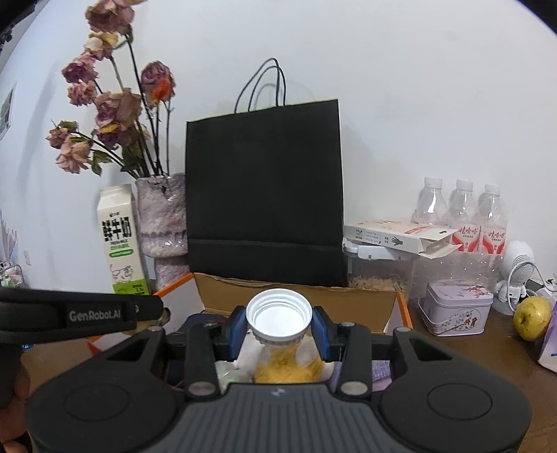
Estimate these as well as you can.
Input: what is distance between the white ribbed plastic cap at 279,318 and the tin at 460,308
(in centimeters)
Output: 30.2 cm
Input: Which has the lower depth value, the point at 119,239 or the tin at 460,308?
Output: The tin at 460,308
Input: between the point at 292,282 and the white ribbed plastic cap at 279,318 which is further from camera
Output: The point at 292,282
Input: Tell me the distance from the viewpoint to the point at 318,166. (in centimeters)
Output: 32.1 cm
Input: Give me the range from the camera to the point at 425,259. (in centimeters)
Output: 37.4 cm
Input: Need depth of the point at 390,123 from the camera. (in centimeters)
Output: 37.5 cm
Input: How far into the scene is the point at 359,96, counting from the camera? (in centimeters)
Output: 37.6 cm
